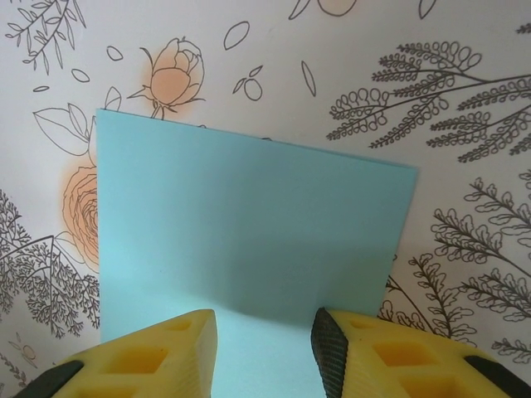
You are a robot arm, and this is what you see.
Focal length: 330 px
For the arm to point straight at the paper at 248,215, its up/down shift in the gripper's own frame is 0.03 meters up.
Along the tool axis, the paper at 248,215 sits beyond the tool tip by 0.01 meters.
